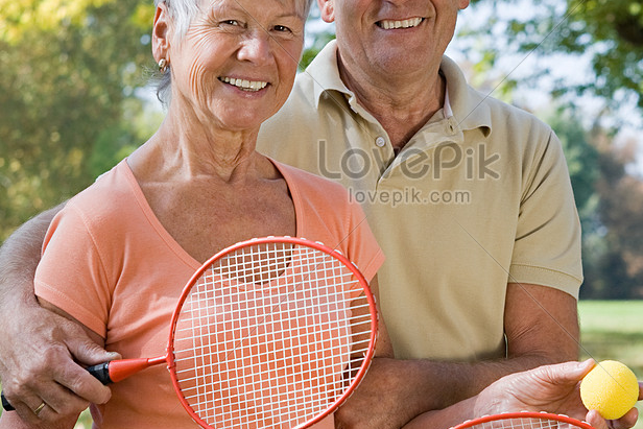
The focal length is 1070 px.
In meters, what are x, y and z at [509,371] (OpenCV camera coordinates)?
(0.40, 0.33, 2.26)

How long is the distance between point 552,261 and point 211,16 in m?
1.01

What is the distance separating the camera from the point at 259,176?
2109 millimetres

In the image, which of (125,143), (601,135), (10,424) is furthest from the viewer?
(125,143)

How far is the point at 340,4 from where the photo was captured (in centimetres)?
239

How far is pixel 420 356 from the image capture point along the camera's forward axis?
2.39 metres

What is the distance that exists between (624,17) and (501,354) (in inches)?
435

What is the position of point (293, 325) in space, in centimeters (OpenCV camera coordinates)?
(-5, 21, 206)

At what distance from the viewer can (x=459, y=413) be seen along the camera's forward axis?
2.13 meters

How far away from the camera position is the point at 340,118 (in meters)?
2.46

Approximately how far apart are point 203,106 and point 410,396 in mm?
712

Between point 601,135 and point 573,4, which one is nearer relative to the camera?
point 573,4

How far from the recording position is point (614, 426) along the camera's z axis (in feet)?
6.46

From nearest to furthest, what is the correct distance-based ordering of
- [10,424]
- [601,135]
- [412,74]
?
[10,424] < [412,74] < [601,135]

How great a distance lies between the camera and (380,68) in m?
2.38

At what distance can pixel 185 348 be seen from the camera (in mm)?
1911

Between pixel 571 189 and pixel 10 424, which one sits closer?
pixel 10 424

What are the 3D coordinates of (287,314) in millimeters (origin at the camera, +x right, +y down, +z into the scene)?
(-63, 190, 2060)

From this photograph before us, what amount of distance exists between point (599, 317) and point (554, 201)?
76.7 ft

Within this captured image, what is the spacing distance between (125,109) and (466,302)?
33.0m

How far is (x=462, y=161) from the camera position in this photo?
2.47m

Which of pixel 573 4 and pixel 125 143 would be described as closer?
pixel 573 4

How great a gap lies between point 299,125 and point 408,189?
0.29 meters
